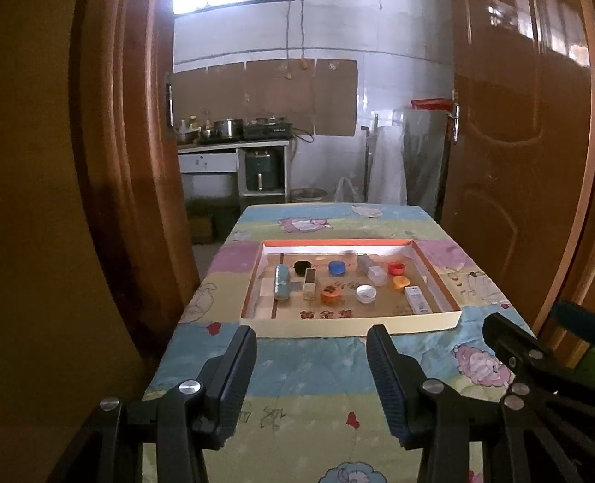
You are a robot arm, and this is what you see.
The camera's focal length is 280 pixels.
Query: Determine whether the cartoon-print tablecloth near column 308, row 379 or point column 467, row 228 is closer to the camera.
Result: cartoon-print tablecloth near column 308, row 379
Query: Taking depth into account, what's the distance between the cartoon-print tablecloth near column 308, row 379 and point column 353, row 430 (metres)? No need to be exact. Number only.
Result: 0.08
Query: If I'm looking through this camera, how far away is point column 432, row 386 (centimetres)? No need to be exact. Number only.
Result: 7
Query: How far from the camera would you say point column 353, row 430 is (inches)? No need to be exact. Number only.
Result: 9
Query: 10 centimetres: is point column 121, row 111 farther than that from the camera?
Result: Yes.
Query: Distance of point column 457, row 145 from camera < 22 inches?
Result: No.
